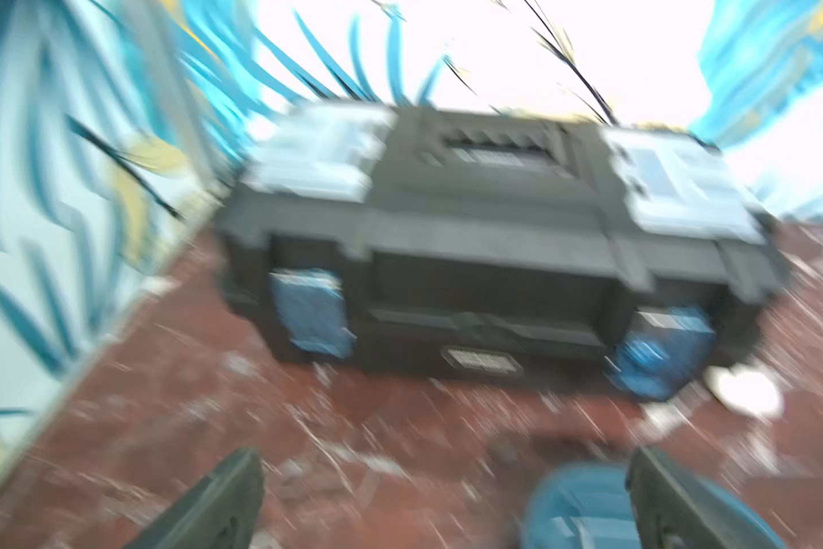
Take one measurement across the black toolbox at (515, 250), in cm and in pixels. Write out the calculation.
True span: about 37.4 cm
Endpoints: (215, 217), (786, 280)
Span in pixels = sqrt((786 - 215)^2 + (280 - 217)^2) = 574 px
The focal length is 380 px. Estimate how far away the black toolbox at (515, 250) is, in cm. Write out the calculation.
Distance from the camera = focal length * true span / span in pixels = 380 * 37.4 / 574 = 24.8 cm
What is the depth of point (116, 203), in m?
0.458
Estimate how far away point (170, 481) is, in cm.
29.8
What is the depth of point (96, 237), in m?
0.435
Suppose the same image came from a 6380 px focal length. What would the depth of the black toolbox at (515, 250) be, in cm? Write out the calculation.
Distance from the camera = focal length * true span / span in pixels = 6380 * 37.4 / 574 = 415.7 cm
